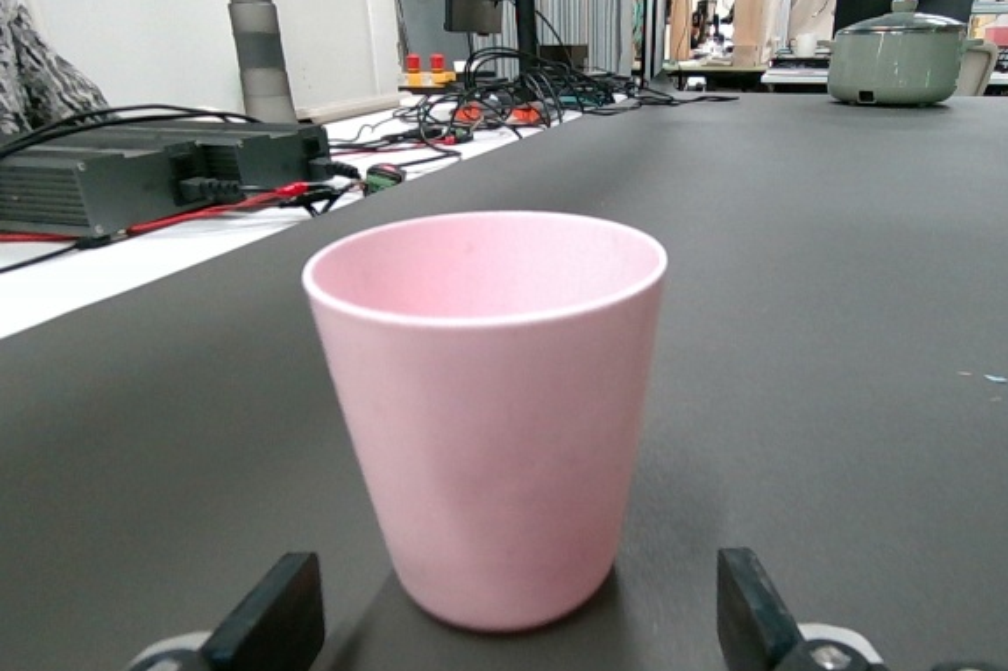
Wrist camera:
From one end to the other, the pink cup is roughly 10.2 centimeters.
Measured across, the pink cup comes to 6.1 centimeters.
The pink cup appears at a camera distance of 11.2 centimeters.
